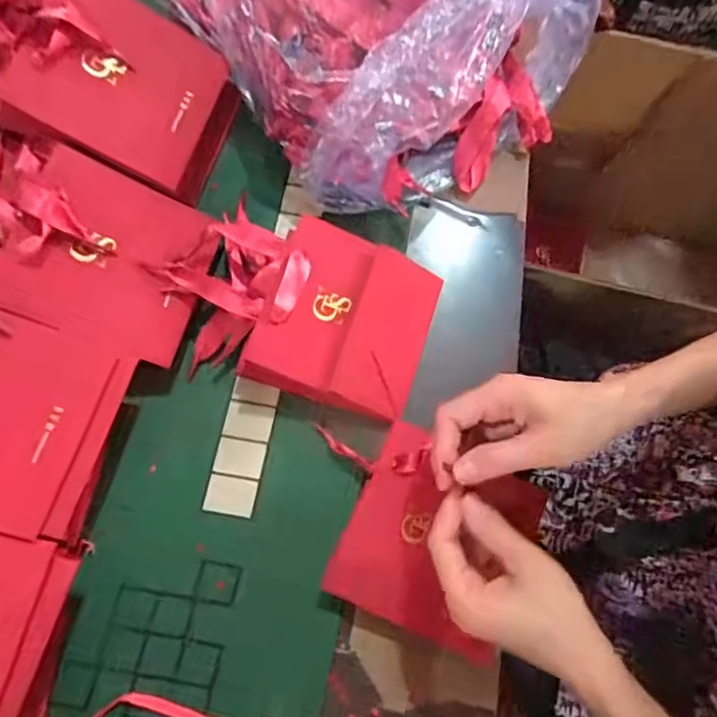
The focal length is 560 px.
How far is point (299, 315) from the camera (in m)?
0.455
